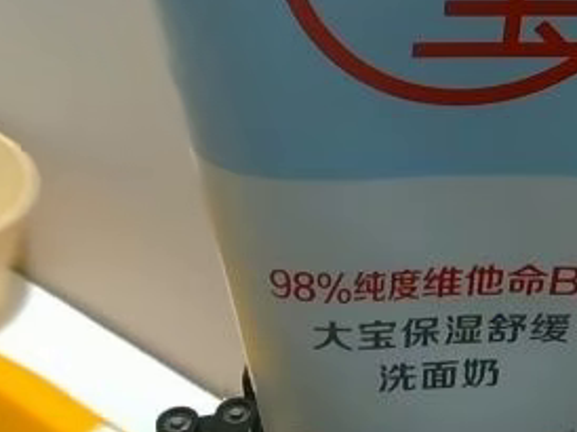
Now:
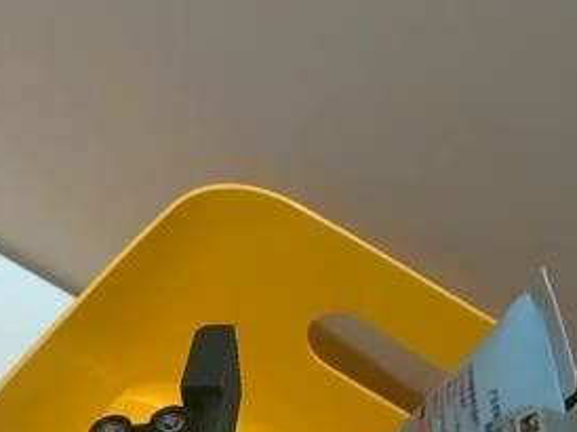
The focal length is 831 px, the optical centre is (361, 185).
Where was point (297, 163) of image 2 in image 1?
hidden
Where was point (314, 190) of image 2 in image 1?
hidden
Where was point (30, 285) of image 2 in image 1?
out of view
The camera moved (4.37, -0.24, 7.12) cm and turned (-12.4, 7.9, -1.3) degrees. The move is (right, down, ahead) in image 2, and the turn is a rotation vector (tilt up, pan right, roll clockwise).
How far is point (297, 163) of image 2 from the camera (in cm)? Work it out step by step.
Match in image 1: hidden, so can't triangulate
Depth by eye ≈ 29.5 cm
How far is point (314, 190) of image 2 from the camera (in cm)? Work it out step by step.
Match in image 1: hidden, so can't triangulate
Depth by eye ≈ 29.9 cm
